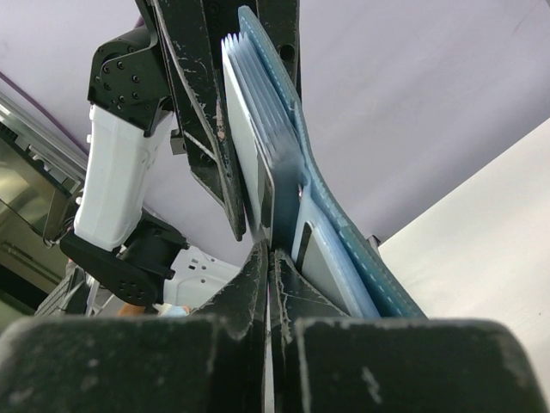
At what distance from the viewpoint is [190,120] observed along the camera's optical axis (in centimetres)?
20.0

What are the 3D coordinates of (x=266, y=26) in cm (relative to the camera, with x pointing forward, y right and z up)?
(17.1, -0.4, 8.3)

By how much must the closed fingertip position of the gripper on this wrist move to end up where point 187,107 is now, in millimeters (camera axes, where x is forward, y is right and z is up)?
(48, -44, 70)

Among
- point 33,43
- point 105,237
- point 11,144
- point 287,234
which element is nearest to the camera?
point 287,234

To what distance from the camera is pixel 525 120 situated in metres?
0.644

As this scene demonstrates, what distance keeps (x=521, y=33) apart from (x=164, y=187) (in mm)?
671

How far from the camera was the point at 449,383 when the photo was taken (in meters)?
0.030

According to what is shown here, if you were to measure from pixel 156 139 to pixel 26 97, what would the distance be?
1.597ft

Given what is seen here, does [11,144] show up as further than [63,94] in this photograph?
No

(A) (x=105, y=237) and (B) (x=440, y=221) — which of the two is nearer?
(A) (x=105, y=237)

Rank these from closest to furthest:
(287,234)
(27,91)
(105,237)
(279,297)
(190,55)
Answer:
(279,297)
(287,234)
(190,55)
(105,237)
(27,91)

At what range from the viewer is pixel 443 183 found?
2.327 ft

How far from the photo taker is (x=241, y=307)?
0.083m

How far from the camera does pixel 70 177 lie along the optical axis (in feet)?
2.288

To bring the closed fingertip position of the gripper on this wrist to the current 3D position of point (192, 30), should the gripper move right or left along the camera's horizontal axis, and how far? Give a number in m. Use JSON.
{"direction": "left", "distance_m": 0.034}

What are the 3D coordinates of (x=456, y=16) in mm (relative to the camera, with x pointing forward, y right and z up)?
(575, 283, 295)

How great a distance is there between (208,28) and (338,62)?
0.493m

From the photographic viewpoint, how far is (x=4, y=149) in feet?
1.841

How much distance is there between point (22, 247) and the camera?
4.516 m

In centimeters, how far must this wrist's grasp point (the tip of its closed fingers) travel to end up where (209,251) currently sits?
68.1

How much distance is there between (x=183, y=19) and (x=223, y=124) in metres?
0.051

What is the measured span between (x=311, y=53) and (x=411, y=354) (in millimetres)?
638

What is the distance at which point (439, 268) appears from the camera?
0.572 meters

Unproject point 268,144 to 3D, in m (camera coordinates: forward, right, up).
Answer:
(0.105, -0.002, 0.017)

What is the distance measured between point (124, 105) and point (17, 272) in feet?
17.701

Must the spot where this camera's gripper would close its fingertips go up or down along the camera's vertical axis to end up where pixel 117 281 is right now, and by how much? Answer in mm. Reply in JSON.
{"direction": "down", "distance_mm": 69}

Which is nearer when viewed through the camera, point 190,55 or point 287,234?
point 287,234
